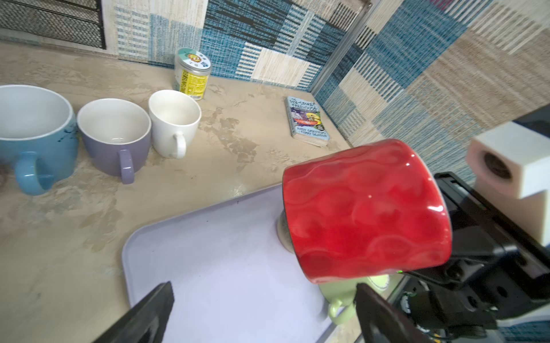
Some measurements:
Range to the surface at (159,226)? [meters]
0.303m.
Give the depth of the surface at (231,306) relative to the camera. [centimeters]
29.0cm.
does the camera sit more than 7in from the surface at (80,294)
Yes.
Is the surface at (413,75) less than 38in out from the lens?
Yes.
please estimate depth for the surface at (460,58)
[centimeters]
55.0cm.
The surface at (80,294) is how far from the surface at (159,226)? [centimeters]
10.7cm.
